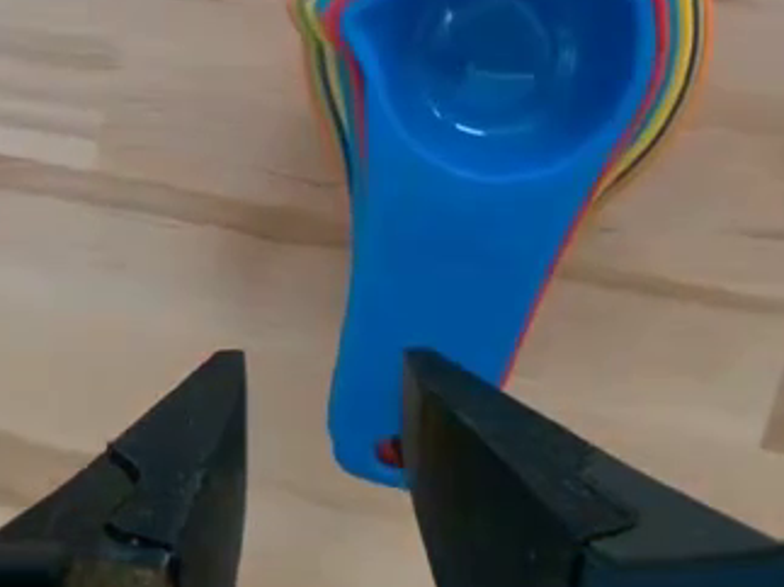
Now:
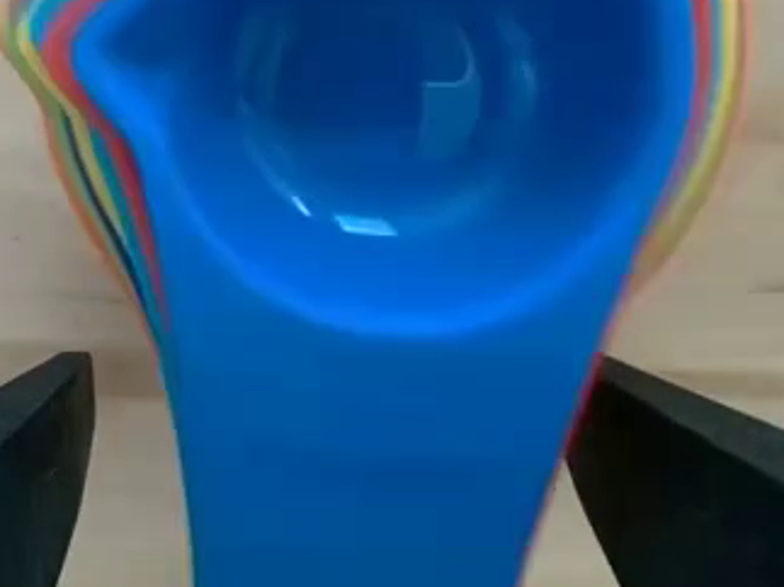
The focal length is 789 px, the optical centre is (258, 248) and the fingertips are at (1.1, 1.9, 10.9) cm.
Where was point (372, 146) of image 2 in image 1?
[484, 94]
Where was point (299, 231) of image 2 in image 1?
[439, 125]
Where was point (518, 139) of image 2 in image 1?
[563, 99]
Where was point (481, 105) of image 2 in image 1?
[547, 79]
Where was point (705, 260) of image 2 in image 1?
[700, 207]
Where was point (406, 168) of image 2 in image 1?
[501, 108]
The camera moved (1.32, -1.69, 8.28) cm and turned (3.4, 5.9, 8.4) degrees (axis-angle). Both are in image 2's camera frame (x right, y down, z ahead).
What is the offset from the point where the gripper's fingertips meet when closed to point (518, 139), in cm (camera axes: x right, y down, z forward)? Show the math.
Match in image 1: (563, 99)
Lens distortion: small
With the camera's turn undone = (563, 99) rotated by (-3.4, -5.9, -8.4) degrees = (450, 116)
Disparity in x = 450 − 518 = -68 px
Pixels from centre = 450 − 258 = 192 px
Depth = (focal length × move right − pixels from centre × move ahead) / disparity = (789 × 1.32 − 192 × 8.28) / (-68) = (1041.48 − 1589.76) / (-68) = -548.28 / (-68) = 8.1 cm
Right of the camera = (x − centre x) × depth / focal length = (518 − 258) × 8.1 / 789 = 2.7 cm
Down from the camera = (y − centre y) × depth / focal length = (139 − 248) × 8.1 / 789 = -1.1 cm
From the fingertips = (right, down, depth) − fingertips = (2.7, -1.1, 8.1) − (1.1, 1.9, 10.9) = (1.6, -3.0, -2.8) cm
Between the fingers? no
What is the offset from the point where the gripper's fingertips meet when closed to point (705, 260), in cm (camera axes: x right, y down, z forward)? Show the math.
Match in image 1: (700, 207)
Lens distortion: small
With the camera's turn undone = (700, 207) rotated by (-3.4, -5.9, -8.4) degrees = (591, 200)
Disparity in x = 591 − 705 = -114 px
Pixels from centre = 591 − 258 = 333 px
Depth = (focal length × move right − pixels from centre × move ahead) / disparity = (789 × 1.32 − 333 × 8.28) / (-114) = (1041.48 − 2757.24) / (-114) = -1715.76 / (-114) = 15.1 cm
Right of the camera = (x − centre x) × depth / focal length = (705 − 258) × 15.1 / 789 = 8.6 cm
Down from the camera = (y − centre y) × depth / focal length = (260 − 248) × 15.1 / 789 = 0.2 cm
From the fingertips = (right, down, depth) − fingertips = (8.6, 0.2, 15.1) − (1.1, 1.9, 10.9) = (7.5, -1.7, 4.2) cm
Between the fingers? no
